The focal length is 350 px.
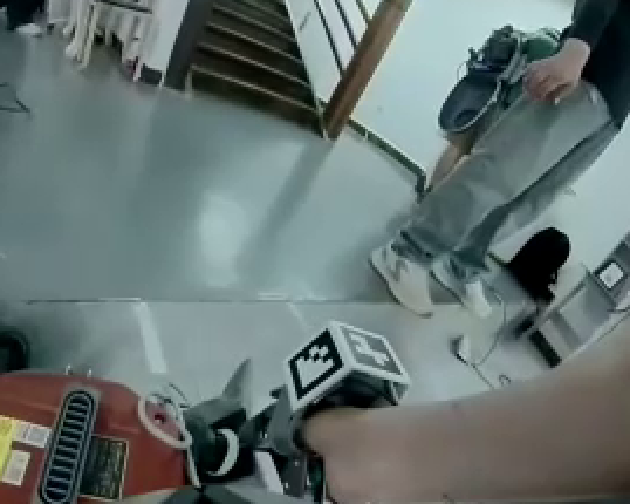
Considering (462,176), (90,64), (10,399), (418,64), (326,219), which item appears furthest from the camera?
(418,64)

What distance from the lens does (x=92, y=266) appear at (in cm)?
58.8

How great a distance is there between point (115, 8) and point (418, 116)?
2956 millimetres

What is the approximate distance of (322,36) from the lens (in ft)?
10.298

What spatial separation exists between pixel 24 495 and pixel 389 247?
48.05 inches

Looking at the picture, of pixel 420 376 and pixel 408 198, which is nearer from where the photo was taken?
pixel 420 376

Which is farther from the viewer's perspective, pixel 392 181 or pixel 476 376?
pixel 392 181

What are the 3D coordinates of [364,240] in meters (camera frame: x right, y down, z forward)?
(0.191, -0.046, 1.453)

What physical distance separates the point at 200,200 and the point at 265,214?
0.758ft

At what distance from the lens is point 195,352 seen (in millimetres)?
579

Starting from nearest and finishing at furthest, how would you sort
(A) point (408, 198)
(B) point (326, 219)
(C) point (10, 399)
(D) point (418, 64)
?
(C) point (10, 399) < (B) point (326, 219) < (A) point (408, 198) < (D) point (418, 64)

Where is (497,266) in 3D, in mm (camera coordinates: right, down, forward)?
(1358, 68, 2718)

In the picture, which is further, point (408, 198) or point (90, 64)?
point (408, 198)

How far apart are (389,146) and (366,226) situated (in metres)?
2.555

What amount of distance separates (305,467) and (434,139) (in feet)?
12.328

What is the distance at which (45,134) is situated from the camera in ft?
2.913

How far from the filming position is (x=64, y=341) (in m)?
0.452

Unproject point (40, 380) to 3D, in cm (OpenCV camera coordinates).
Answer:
(-27.3, 12.6, 27.1)

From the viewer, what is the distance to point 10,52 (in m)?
1.408

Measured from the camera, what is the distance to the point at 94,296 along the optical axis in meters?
0.536

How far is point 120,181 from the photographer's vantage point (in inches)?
34.59

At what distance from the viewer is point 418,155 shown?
3.720 meters

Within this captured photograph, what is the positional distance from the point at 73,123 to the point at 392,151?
332.1cm
